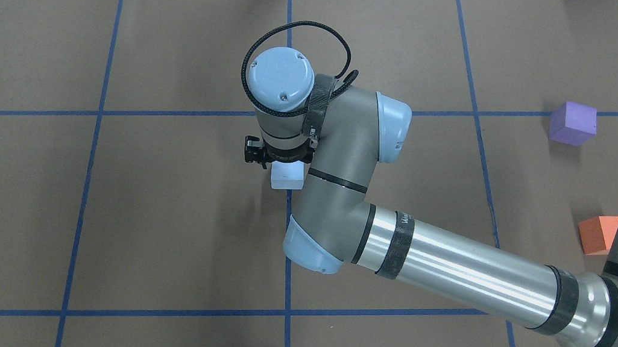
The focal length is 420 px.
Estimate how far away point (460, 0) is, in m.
1.013
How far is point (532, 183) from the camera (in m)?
0.851
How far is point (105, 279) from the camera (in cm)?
77.3
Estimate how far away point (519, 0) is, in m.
1.013
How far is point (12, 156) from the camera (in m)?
0.856
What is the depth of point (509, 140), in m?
0.889
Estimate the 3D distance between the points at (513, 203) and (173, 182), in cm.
67.5
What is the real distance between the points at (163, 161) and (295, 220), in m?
0.460
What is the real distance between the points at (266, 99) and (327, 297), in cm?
43.9
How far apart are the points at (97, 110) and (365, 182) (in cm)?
66.2
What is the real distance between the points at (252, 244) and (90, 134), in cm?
41.3
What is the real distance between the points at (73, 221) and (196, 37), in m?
0.475
